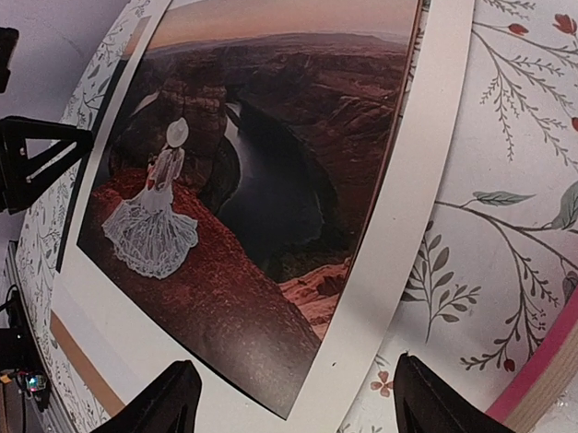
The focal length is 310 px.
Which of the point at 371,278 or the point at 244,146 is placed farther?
the point at 244,146

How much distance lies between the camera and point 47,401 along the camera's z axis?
28.5 centimetres

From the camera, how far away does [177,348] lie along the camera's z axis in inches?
7.03

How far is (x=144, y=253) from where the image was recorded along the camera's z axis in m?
0.208

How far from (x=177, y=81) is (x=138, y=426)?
235 millimetres

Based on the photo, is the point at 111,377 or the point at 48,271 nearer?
the point at 111,377

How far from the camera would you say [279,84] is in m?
0.176

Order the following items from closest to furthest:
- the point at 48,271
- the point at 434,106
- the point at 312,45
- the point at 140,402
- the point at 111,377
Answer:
the point at 140,402
the point at 434,106
the point at 312,45
the point at 111,377
the point at 48,271

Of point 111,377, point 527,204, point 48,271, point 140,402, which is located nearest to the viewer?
point 140,402

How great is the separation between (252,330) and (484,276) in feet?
0.380

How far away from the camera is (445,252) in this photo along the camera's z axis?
123 mm

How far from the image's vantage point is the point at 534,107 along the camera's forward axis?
0.111 meters

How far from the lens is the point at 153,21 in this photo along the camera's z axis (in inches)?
10.77

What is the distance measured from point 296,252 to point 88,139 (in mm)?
195

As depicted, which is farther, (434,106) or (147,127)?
(147,127)

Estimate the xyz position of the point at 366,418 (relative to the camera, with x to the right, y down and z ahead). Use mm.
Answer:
(37, 96, 125)

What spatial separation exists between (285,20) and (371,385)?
0.221m

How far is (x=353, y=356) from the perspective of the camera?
0.428 ft

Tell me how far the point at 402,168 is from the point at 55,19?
1.680ft

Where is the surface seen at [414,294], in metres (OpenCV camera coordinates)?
(0.055, 0.034, 0.127)

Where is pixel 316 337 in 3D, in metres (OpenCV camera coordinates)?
(0.013, 0.057, 0.141)

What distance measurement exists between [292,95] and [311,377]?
15.0 cm

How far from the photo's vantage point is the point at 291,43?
0.178 metres
